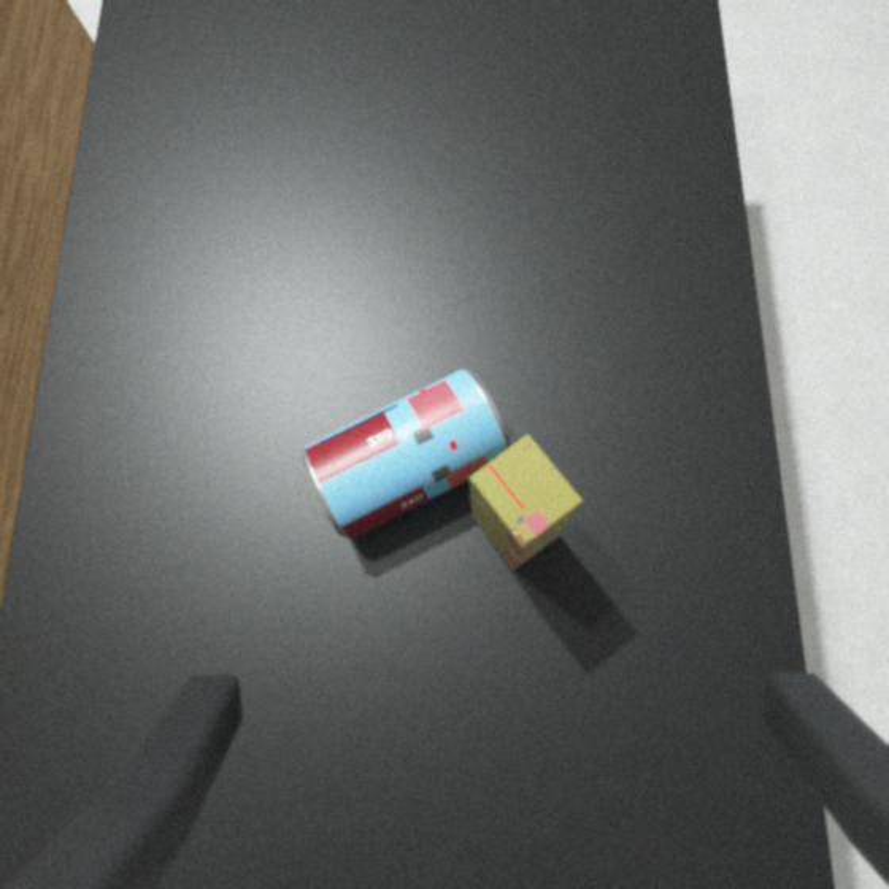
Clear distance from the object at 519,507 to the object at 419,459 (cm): 1.2
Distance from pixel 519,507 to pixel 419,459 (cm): 8.9
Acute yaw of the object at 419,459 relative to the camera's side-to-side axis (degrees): 27
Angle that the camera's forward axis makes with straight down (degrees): 16
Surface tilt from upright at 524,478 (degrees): 90
